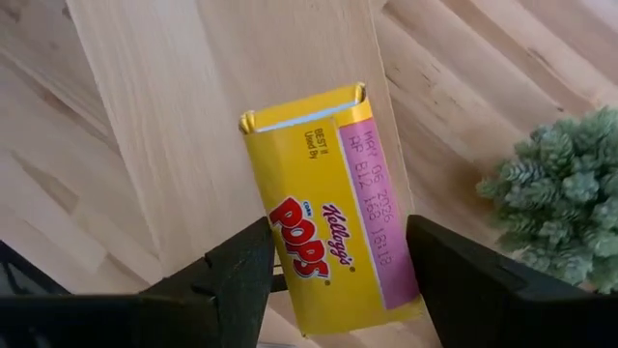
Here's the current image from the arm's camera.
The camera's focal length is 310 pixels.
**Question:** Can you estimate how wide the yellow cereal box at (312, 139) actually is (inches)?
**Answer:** Close to 1.4 in.

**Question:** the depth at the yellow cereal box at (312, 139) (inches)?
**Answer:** Its depth is about 3.2 in.

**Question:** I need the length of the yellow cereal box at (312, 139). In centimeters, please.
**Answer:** Looks like 6.7 cm.

